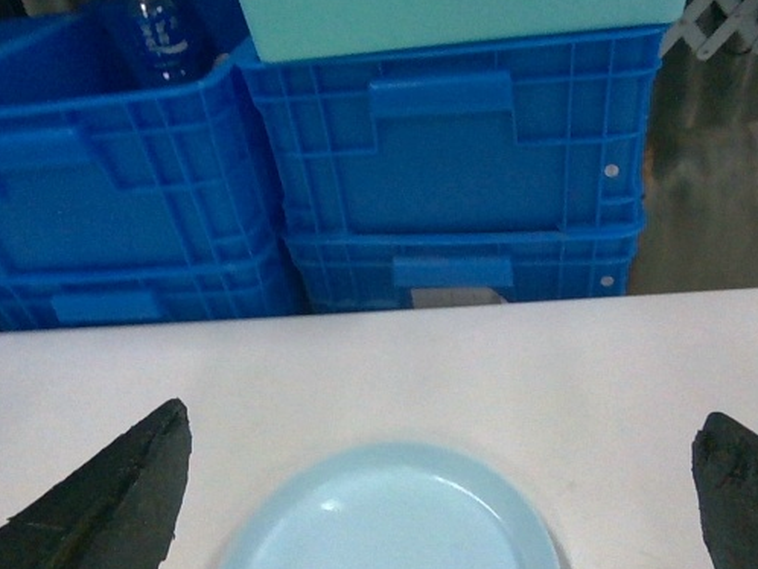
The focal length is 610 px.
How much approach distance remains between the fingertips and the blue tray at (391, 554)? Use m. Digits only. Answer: 0.146
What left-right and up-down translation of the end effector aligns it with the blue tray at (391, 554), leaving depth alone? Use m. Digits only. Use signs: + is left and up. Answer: (+0.006, -0.233)
